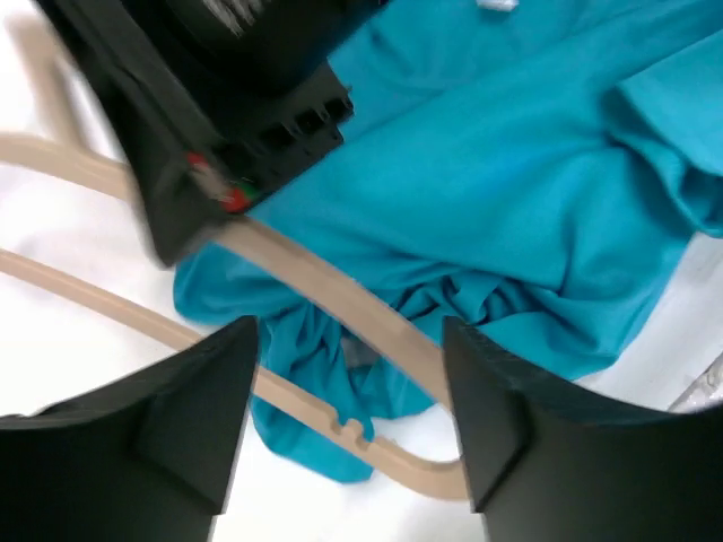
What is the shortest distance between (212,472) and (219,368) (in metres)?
0.025

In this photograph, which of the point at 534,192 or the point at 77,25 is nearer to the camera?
the point at 77,25

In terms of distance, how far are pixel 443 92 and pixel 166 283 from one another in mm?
269

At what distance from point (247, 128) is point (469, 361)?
8.9 centimetres

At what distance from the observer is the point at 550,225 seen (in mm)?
281

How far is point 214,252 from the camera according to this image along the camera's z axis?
32.8 cm

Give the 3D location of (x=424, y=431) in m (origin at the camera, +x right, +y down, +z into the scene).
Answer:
(0.043, 0.112, 0.320)

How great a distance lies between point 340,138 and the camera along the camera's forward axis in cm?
16.1

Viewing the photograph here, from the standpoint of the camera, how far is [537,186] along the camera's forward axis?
11.42 inches

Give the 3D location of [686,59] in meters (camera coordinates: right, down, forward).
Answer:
(0.200, -0.136, 0.273)

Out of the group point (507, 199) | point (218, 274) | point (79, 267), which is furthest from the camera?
point (79, 267)

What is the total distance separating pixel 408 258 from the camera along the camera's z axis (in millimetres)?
277

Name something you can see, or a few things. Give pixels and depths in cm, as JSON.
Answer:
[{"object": "t-shirt", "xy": [508, 169], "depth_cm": 29.6}]

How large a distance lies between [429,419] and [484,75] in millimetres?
254

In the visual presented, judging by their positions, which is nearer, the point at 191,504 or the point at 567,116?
the point at 191,504

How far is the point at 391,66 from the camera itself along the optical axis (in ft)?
1.098

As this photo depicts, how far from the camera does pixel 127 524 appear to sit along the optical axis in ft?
0.237

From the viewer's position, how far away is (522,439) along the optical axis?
0.241 ft
